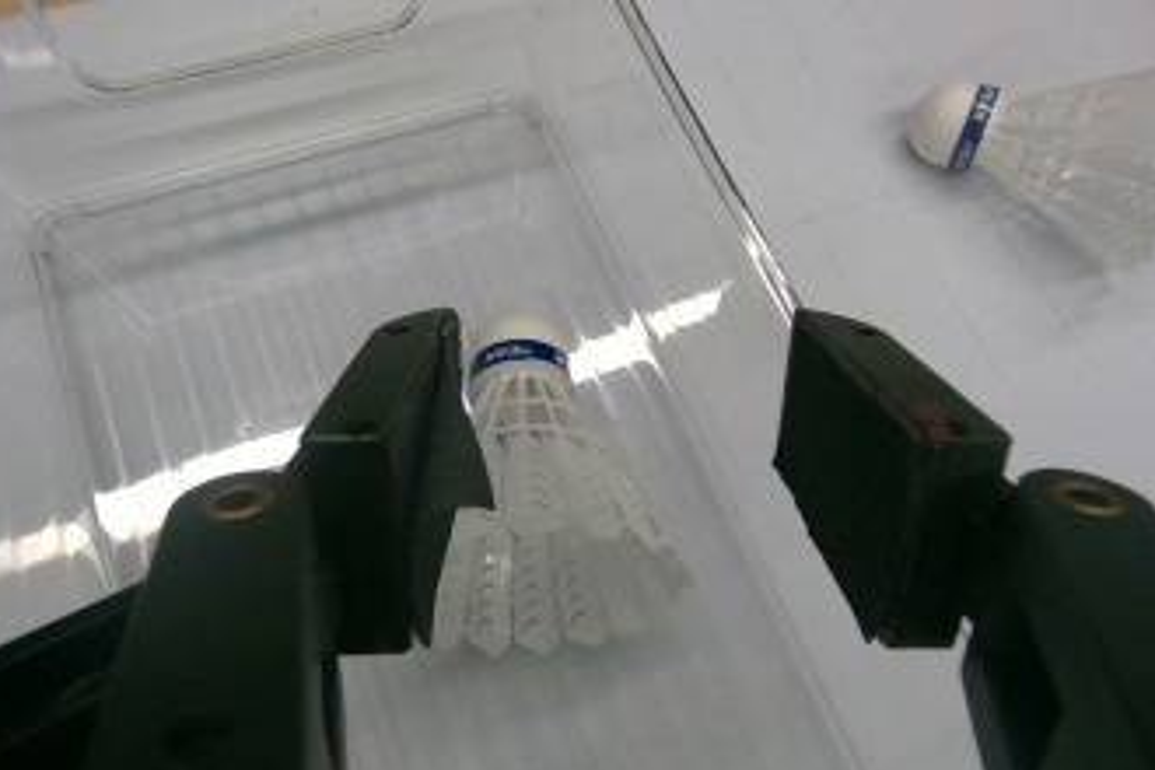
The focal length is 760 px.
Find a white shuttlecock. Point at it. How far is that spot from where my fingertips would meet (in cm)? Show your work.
Where the fingertips would meet: at (618, 386), depth ≈ 10.8 cm
White shuttlecock: at (1093, 148), depth ≈ 29.4 cm
Forward = object depth - fingertip depth = 29.4 - 10.8 = 18.6 cm
Right of the fingertips ≈ 19.3 cm
Down from the fingertips ≈ -10.1 cm
Distance = √(forward² + right² + down²) = √(18.6² + 19.3² + (-10.1)²) = 28.6 cm
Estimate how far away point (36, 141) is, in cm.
29.1
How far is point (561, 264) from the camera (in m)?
0.31
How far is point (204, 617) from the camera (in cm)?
6.2
